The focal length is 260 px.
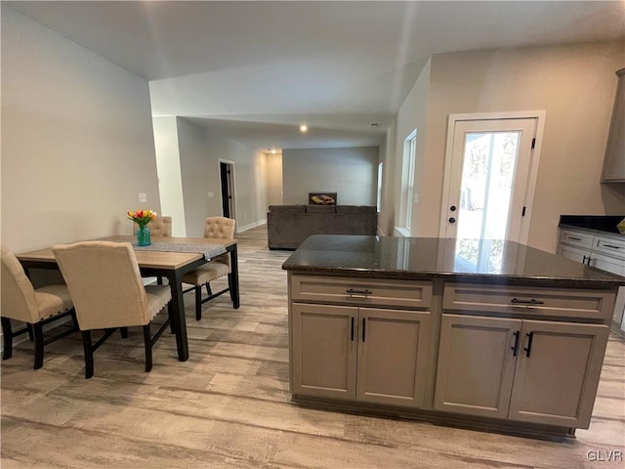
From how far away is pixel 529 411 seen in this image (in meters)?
1.33

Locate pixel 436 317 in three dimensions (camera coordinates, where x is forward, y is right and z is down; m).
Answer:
(1.32, 0.63, 0.42)

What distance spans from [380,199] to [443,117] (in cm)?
470

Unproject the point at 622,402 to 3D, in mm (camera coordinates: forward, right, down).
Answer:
(1601, 1901, 1027)

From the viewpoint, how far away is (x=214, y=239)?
2746 mm

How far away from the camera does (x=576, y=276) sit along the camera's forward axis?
3.87 ft

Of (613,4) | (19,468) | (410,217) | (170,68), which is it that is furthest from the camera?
(410,217)

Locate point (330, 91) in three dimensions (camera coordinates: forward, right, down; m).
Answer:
(3.71, 0.26, -2.03)

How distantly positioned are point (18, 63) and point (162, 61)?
118 cm

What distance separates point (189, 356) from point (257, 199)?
7.89 meters

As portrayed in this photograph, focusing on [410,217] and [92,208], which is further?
[410,217]

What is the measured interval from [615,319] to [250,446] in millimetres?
3328

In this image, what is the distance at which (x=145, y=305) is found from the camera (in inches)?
69.0

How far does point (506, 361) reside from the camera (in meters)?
1.30

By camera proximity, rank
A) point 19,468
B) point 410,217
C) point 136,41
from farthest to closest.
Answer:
point 410,217
point 136,41
point 19,468

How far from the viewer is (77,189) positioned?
2.62 metres

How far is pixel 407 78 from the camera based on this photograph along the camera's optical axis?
3283 millimetres

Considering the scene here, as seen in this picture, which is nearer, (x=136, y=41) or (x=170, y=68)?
(x=136, y=41)

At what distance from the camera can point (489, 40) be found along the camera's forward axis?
2463 millimetres

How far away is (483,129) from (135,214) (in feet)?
11.7

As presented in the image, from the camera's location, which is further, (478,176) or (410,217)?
(410,217)

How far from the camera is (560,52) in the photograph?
2559 mm

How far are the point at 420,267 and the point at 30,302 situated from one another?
2.50 metres
